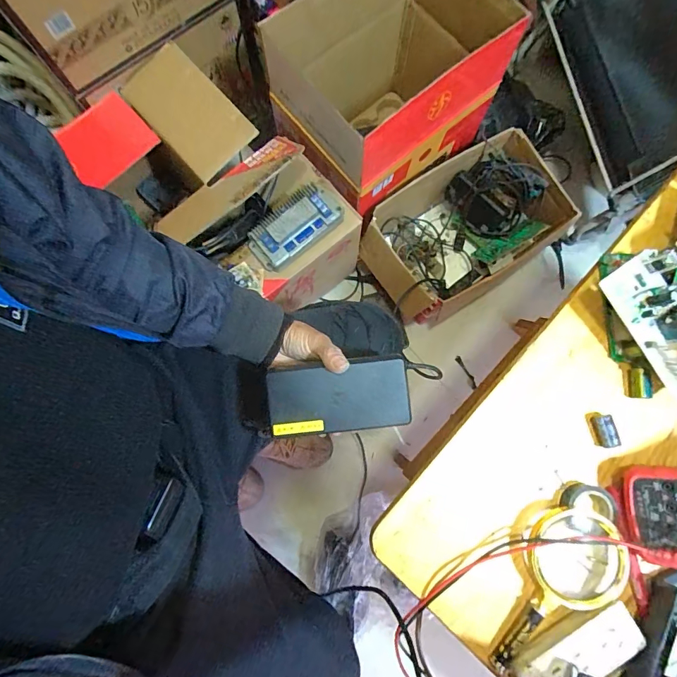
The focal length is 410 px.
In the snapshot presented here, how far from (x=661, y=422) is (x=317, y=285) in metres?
0.63

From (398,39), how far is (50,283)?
96.7 centimetres

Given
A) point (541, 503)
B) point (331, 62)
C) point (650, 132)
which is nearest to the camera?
point (541, 503)

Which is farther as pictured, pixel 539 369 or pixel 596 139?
pixel 596 139

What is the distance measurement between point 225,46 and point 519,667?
1.13 meters

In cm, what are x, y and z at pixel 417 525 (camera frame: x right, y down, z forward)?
(8.1, 19.1, 41.7)

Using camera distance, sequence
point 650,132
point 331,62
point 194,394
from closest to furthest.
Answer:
point 194,394
point 650,132
point 331,62

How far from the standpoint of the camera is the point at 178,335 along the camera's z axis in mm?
444

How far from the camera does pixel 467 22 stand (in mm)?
801

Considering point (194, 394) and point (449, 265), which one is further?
point (449, 265)

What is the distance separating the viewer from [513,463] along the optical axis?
434 millimetres

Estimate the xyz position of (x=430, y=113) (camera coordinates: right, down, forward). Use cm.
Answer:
(16.5, -40.4, 73.1)

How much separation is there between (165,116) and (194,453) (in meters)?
0.65

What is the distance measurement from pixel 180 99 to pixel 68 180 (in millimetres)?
549

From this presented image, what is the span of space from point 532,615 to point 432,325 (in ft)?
2.27

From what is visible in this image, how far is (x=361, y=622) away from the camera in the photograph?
0.79 meters

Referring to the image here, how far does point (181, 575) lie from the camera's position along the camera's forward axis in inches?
18.67

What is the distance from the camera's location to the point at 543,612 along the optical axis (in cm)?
38.2

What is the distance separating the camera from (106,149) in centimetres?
81.3

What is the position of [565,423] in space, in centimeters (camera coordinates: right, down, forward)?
(24.5, 9.2, 43.9)

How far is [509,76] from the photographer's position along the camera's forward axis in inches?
42.40

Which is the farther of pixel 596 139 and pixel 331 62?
pixel 331 62

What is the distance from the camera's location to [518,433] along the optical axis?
44.0 cm
